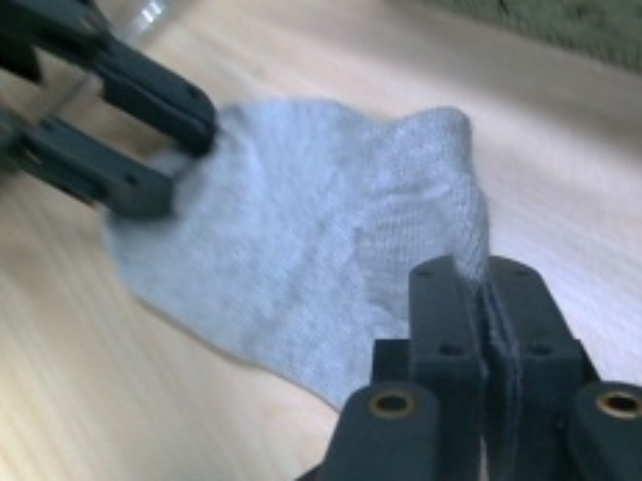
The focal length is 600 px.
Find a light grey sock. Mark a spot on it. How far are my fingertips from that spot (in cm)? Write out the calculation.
Where the fingertips would meet: pixel (463, 313), depth: about 11.2 cm
Light grey sock: pixel (332, 196), depth: about 17.2 cm
Forward = object depth - fingertip depth = 17.2 - 11.2 = 6.0 cm
Right of the fingertips: about -3.2 cm
Down from the fingertips: about -2.9 cm
Distance = sqrt(forward^2 + right^2 + down^2) = sqrt(6.0^2 + (-3.2)^2 + (-2.9)^2) = 7.4 cm
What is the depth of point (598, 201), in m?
0.148
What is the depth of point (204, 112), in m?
0.194
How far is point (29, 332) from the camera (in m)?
0.197
